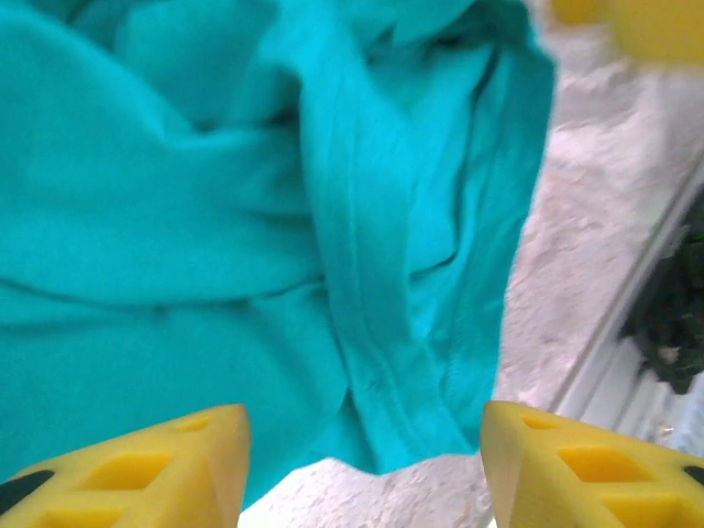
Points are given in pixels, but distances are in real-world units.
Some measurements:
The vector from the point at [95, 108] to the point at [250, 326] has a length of 3 inches.
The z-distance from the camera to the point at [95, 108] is 4 inches.
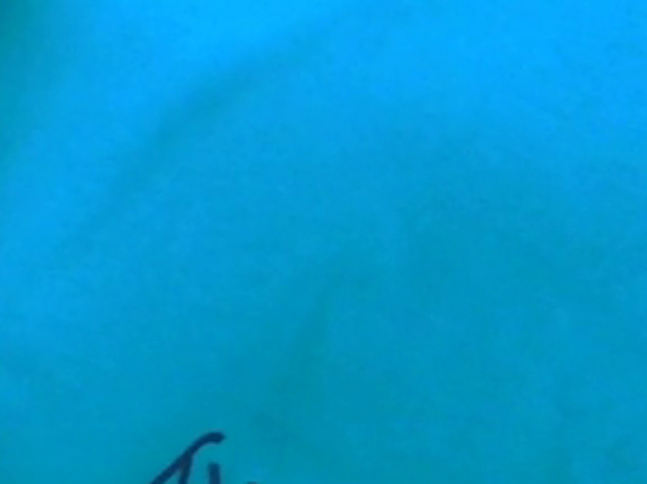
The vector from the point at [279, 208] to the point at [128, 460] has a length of 2 inches.
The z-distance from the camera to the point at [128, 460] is 6 inches.
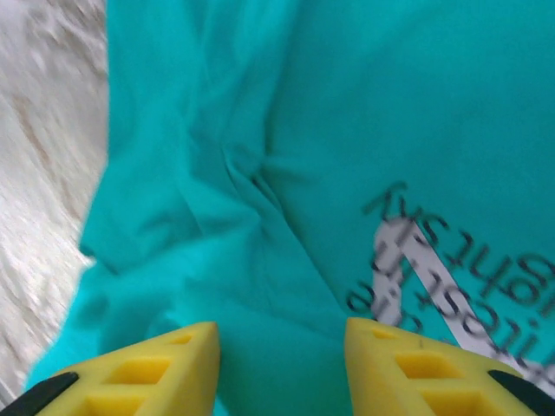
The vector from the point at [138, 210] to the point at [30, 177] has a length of 5 inches.
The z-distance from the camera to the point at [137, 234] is 8 inches.
